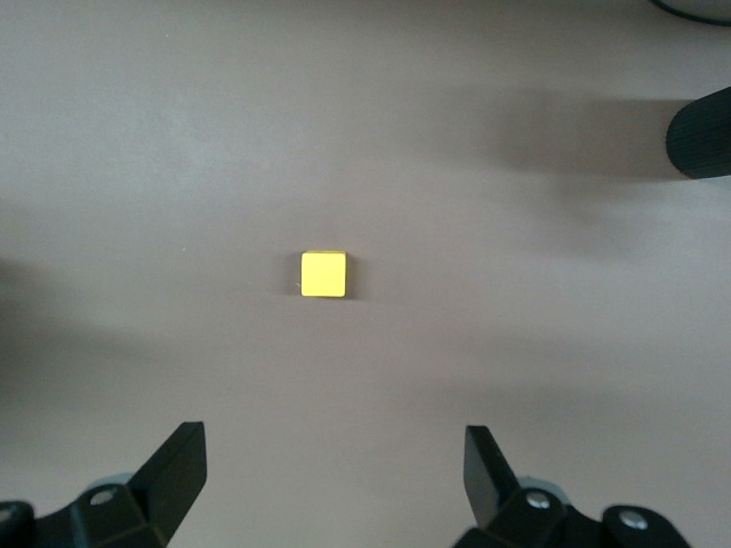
horizontal and vertical fingertip correction for the yellow block (centimeters; positive means right and up):
-3.6, 3.0
the yellow block forward distance from tips along the gripper's axis (centimeters):
34.1
